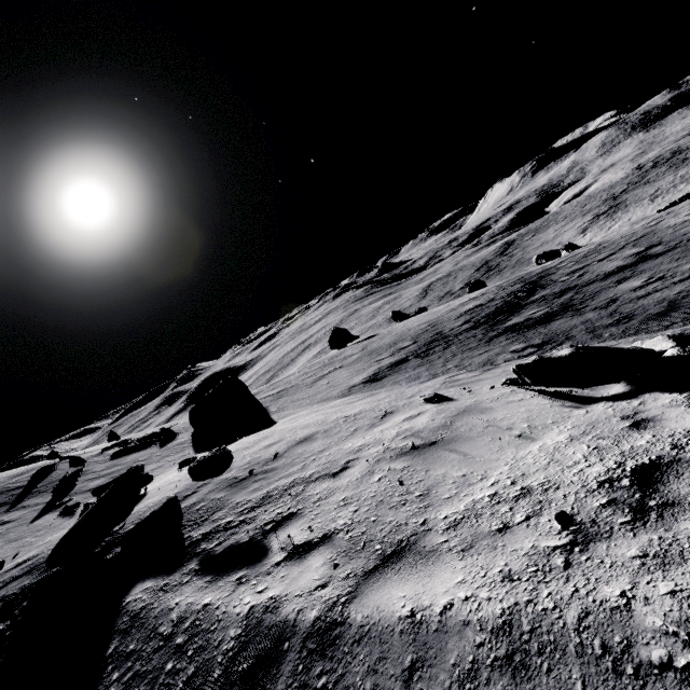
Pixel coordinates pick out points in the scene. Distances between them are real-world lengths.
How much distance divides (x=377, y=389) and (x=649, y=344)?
9453mm

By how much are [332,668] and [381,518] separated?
168 centimetres

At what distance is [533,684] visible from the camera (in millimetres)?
1721

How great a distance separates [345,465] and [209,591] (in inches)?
111

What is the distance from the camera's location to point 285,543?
4.13 metres

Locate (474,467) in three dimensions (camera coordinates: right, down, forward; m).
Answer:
(1.71, 1.61, 4.54)

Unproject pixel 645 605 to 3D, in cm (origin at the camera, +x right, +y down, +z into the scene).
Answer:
(148, 128, 170)

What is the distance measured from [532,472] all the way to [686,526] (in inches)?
68.2

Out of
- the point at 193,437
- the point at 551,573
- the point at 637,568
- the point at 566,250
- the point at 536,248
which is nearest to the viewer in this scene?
the point at 637,568

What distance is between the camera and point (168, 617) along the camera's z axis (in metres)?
3.65

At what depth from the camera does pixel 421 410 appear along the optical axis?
7.81 meters

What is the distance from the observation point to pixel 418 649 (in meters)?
2.14

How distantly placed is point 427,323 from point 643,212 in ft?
135

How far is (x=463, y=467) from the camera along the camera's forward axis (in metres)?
4.62

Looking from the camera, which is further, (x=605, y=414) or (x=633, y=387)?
(x=633, y=387)

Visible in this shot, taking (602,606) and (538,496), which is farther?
(538,496)

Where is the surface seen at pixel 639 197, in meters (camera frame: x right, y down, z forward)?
(45.08, -22.50, 52.75)

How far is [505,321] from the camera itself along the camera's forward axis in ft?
52.0

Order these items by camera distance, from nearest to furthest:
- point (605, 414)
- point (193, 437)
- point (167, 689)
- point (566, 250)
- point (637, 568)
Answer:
point (637, 568)
point (167, 689)
point (605, 414)
point (193, 437)
point (566, 250)

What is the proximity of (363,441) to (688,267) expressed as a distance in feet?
46.7

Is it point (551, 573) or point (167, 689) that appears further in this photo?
point (167, 689)

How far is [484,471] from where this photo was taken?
172 inches

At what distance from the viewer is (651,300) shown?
37.5 ft
